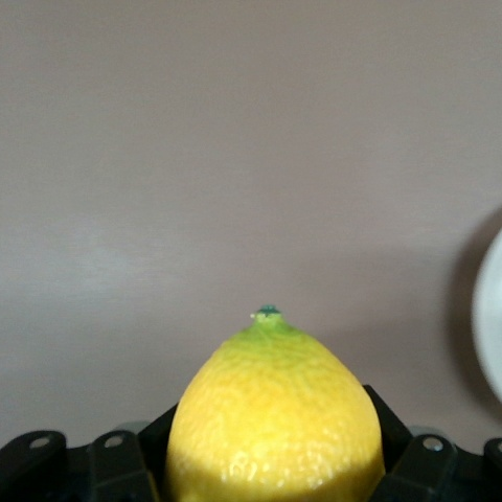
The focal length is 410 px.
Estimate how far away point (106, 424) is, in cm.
28.5
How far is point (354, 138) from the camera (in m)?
0.302
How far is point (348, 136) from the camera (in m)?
0.302
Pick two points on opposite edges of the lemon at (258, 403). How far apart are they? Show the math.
Actual size ≈ 5.3 cm
Edge pixels: (179, 403), (371, 403)
Size in pixels = 371 − 179 = 192 px
